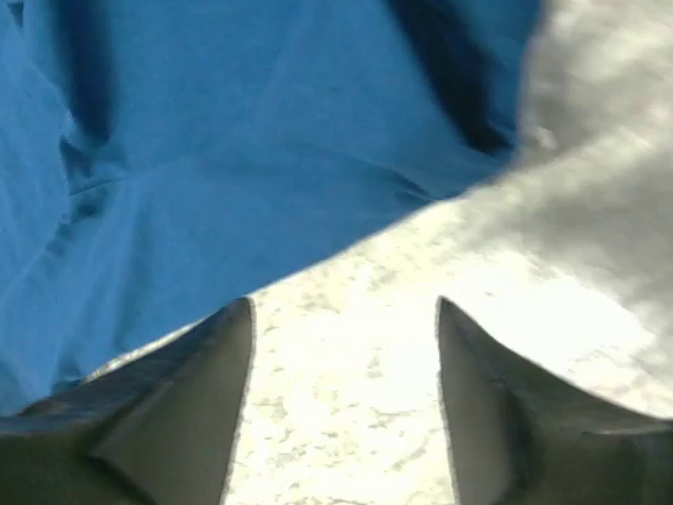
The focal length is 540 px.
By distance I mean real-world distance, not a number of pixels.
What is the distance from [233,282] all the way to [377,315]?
0.249 feet

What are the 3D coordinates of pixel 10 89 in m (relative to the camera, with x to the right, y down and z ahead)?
(-0.202, -0.101, 0.337)

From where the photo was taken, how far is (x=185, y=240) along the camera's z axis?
264 mm

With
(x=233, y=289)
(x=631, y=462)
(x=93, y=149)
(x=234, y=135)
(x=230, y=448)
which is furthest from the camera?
(x=93, y=149)

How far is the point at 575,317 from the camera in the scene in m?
0.166

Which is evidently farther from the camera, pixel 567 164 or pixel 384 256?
pixel 384 256

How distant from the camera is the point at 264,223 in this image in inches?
9.03

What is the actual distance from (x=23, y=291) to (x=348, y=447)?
0.951 ft

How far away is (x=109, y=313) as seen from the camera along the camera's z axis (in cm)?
32.9

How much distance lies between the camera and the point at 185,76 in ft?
0.773

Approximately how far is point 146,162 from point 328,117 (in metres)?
0.128

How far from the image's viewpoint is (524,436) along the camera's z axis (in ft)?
0.222

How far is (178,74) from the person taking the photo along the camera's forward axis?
0.779 feet

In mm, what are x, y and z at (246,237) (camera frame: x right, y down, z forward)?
(-39, -7, 238)

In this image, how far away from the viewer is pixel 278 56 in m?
0.200

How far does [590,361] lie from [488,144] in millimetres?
77

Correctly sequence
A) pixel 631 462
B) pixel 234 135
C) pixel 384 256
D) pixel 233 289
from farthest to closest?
1. pixel 233 289
2. pixel 234 135
3. pixel 384 256
4. pixel 631 462

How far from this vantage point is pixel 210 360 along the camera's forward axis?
11.1 centimetres

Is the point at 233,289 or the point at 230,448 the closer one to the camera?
the point at 230,448

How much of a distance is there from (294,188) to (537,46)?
10.3 cm

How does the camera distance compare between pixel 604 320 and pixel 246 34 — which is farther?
pixel 246 34

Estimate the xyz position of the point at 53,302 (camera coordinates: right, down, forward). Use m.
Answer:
(-0.195, 0.035, 0.377)

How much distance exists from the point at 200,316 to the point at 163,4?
14.7 cm
